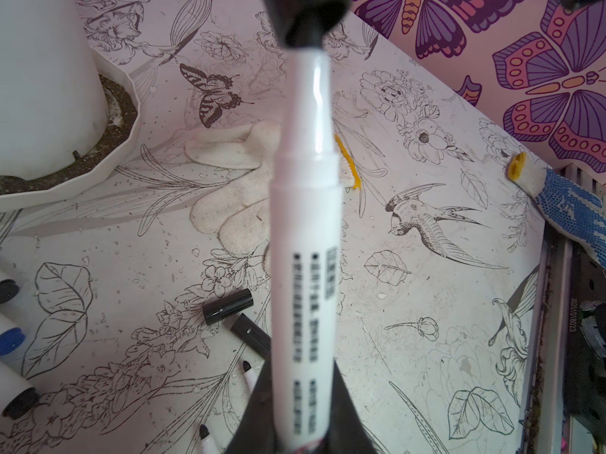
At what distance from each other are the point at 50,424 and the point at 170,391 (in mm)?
58

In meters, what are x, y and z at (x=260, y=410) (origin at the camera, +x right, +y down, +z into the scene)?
(-0.011, 0.044, 0.067)

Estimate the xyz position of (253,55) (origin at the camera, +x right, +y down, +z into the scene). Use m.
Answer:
(-0.065, -0.207, 0.325)

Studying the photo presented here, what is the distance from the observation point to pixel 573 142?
43.5 cm

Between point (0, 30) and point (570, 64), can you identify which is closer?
point (0, 30)

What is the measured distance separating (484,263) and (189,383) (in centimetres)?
30.6

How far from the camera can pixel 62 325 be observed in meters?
0.155

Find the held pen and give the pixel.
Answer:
[305, 236]

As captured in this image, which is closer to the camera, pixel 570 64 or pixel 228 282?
pixel 228 282

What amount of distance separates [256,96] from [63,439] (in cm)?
30.4

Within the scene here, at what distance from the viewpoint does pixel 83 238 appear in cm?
17.9

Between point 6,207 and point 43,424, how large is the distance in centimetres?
13.0

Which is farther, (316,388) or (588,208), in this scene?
(588,208)

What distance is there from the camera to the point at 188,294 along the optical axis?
0.185 metres

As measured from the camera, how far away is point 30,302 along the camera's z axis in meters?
0.155

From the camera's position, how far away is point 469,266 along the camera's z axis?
280 millimetres

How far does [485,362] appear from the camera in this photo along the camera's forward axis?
235 millimetres

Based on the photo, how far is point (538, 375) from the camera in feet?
0.808
